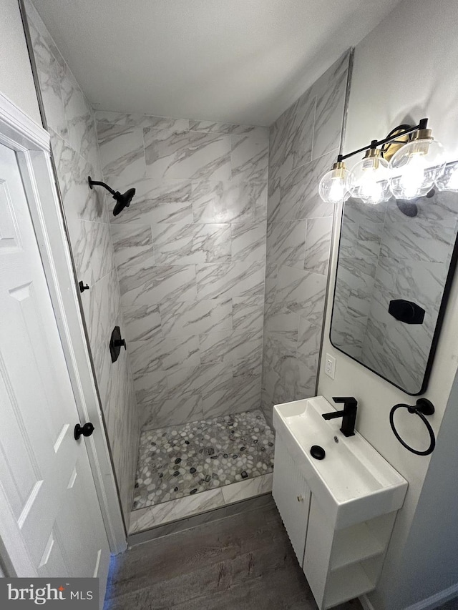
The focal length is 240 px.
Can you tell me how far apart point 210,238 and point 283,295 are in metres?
0.77

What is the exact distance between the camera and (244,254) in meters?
2.11

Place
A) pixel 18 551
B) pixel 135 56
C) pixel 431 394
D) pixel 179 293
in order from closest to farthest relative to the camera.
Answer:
1. pixel 18 551
2. pixel 431 394
3. pixel 135 56
4. pixel 179 293

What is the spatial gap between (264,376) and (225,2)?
8.04 feet

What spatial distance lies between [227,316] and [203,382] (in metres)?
0.71

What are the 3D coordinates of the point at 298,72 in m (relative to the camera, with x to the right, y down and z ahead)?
(0.37, -1.23, 1.25)

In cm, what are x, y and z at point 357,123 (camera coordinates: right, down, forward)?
(59, -84, 109)

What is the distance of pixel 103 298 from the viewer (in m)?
1.45

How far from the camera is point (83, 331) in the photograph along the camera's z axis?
1064 mm

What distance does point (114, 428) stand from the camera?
56.8 inches

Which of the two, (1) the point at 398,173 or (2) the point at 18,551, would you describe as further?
(1) the point at 398,173

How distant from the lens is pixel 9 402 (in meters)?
0.67

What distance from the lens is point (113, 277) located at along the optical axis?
1764 millimetres

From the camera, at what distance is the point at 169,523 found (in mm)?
1573

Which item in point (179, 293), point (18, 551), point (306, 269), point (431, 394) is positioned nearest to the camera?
point (18, 551)

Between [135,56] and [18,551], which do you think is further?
[135,56]

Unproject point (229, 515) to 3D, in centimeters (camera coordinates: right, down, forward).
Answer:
(0, 143, 161)

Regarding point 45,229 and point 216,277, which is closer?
point 45,229

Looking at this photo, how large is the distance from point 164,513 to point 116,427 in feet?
2.42

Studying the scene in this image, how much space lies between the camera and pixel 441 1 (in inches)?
29.7

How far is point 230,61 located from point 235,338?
1.91m

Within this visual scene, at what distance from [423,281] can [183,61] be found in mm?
1472

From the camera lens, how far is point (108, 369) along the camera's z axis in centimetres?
141
